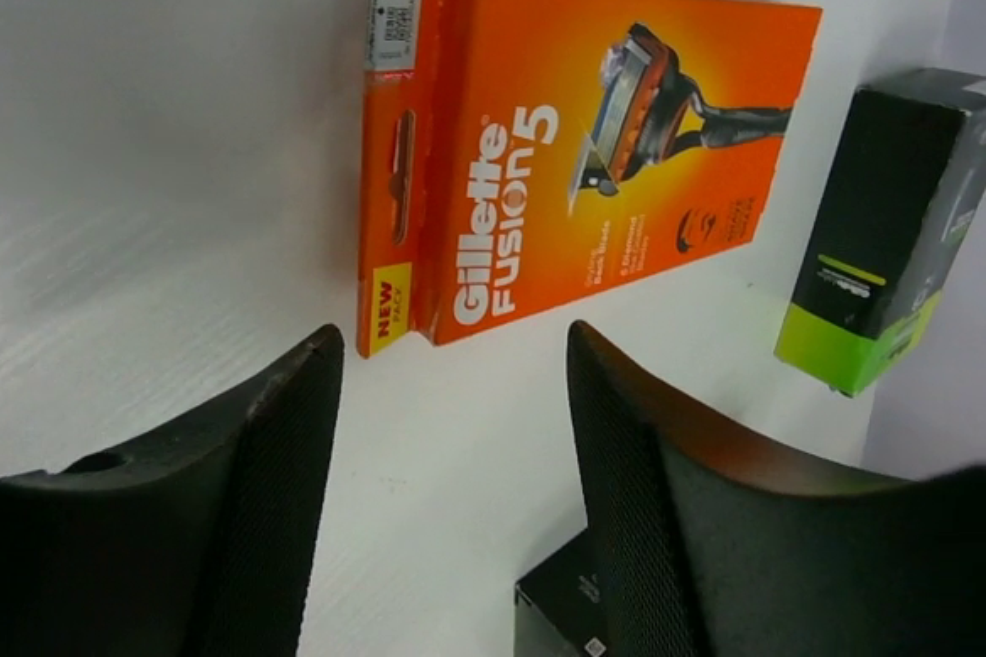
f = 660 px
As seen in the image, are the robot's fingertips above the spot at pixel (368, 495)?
yes
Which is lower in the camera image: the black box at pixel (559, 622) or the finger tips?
the black box at pixel (559, 622)
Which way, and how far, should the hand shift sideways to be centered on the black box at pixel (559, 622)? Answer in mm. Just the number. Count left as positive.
-52
